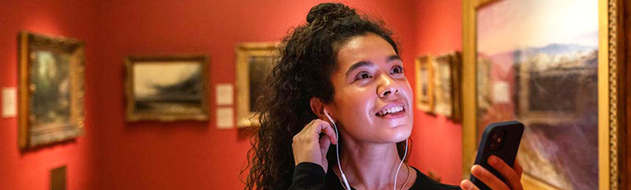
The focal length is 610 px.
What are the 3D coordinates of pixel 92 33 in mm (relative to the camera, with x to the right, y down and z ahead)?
(-2511, -695, 6936)

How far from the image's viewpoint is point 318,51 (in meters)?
1.75

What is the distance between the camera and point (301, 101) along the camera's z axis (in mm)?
1844

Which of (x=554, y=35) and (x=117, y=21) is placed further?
(x=117, y=21)

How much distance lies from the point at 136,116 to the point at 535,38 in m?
4.96

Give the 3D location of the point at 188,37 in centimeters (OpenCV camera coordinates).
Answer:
(-148, -67, 716)

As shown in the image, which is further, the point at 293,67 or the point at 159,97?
the point at 159,97

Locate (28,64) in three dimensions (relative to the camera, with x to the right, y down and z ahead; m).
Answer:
(-2.50, -0.26, 5.37)

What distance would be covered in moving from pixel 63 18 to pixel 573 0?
5002 millimetres

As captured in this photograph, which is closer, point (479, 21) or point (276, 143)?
point (276, 143)

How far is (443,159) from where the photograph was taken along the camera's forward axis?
578 cm

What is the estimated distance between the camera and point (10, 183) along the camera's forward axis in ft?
17.1

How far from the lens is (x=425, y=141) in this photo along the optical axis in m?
6.58

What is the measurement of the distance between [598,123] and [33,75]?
470 centimetres

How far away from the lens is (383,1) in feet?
23.5

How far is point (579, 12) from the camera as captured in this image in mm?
2905

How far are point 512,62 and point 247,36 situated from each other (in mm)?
3932

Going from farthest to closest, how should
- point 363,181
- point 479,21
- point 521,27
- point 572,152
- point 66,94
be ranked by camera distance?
point 66,94
point 479,21
point 521,27
point 572,152
point 363,181

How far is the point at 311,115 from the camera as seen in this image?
1.84 metres

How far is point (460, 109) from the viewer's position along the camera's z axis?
16.5 ft

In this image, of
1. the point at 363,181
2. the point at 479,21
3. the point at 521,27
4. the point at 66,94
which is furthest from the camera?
the point at 66,94

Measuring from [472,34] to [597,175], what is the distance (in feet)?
6.85

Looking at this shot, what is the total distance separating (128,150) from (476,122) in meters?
4.35
